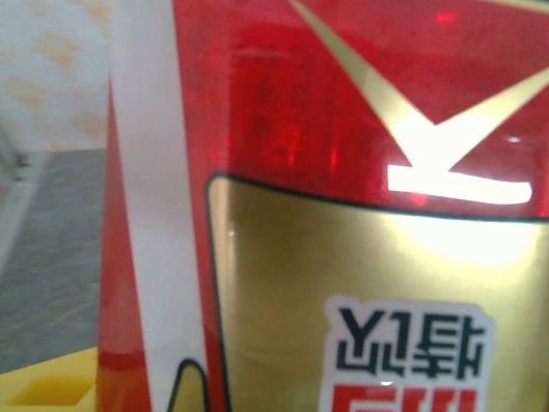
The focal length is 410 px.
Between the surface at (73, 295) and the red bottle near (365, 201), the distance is 50.5 centimeters.
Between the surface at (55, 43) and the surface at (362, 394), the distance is 59.4 centimeters.
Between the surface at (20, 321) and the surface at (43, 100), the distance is 31.0 centimeters.
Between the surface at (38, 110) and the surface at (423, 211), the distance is 66.8 centimeters.
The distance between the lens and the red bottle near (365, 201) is 5.5 centimeters.
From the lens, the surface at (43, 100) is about 58.1 centimeters away.
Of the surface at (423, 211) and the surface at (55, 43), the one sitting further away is the surface at (55, 43).
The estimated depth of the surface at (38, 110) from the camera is 59.5 centimeters.
